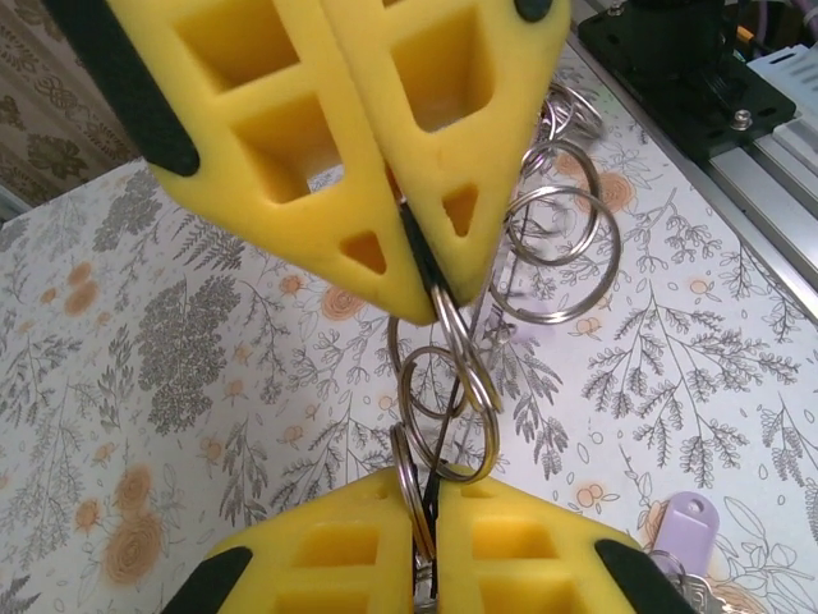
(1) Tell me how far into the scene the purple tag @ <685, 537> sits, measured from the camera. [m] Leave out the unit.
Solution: 0.229
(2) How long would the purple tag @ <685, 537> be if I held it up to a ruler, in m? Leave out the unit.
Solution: 0.038
